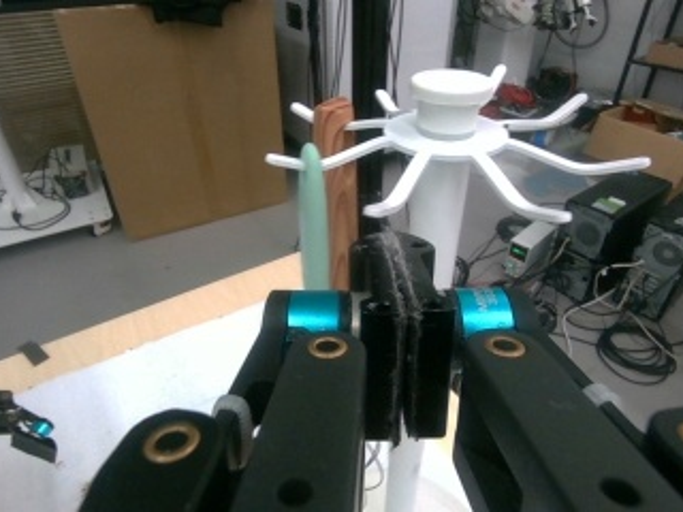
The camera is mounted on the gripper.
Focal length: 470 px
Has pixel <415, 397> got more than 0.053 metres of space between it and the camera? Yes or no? Yes
